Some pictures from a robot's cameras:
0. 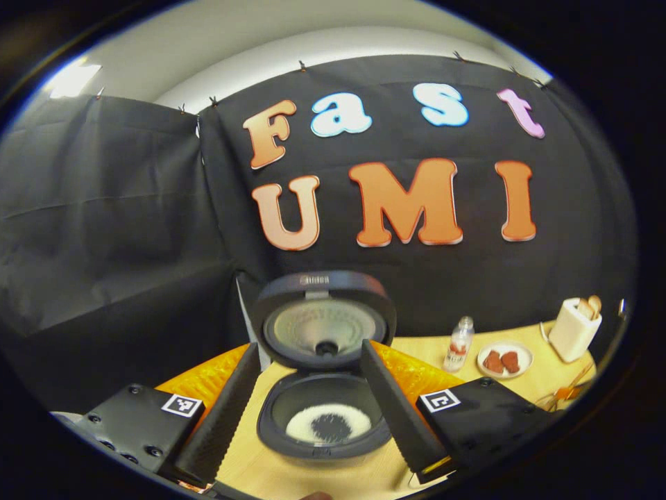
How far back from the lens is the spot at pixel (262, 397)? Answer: About 46.3 cm
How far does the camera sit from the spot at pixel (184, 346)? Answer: About 68.5 cm
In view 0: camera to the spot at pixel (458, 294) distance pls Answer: About 67.6 cm
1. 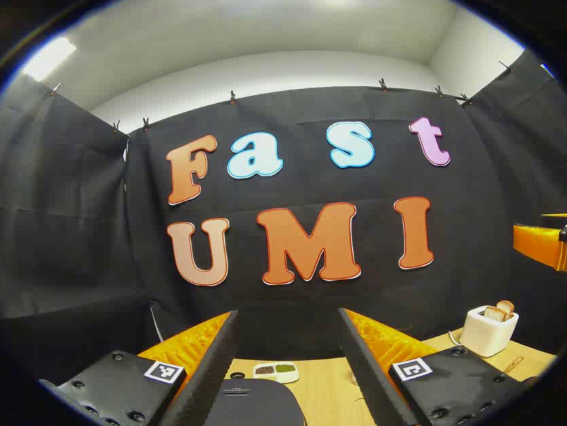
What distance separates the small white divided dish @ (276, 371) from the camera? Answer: About 59.1 cm
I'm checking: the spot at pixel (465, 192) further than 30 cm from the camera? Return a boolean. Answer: True
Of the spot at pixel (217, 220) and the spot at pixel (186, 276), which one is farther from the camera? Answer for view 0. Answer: The spot at pixel (217, 220)
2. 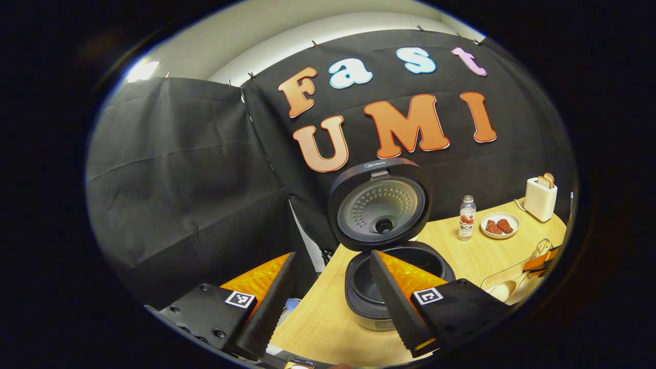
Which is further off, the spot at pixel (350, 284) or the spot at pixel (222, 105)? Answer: The spot at pixel (222, 105)
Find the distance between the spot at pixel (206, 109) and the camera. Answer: About 65.8 cm
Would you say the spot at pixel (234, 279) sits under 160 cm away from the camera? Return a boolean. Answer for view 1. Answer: True
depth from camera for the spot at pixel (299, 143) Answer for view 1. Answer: About 86.2 cm
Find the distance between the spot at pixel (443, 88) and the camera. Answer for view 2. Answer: About 49.7 cm
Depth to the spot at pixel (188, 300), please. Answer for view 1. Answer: About 88.3 cm
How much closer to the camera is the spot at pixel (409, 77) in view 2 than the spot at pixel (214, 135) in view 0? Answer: 32.7 cm
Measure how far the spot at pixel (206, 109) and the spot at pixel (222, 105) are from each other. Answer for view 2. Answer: About 14.6 cm
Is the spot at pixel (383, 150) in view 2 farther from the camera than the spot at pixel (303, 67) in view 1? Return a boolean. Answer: False
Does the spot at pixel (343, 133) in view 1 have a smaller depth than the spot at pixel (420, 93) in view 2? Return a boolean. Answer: False
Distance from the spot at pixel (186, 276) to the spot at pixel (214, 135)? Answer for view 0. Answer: About 82.1 cm
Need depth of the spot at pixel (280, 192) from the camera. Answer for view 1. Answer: About 83.4 cm
